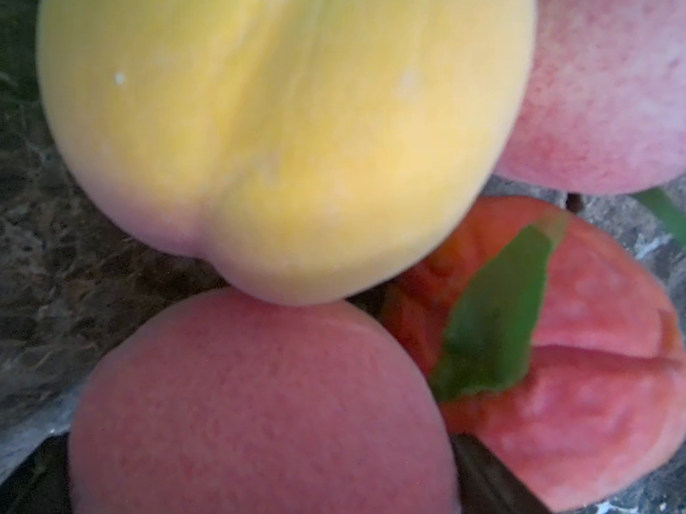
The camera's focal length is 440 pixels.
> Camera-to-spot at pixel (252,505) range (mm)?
70
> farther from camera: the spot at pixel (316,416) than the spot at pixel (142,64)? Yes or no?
yes
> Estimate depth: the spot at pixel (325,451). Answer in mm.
75
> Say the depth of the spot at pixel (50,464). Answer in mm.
79
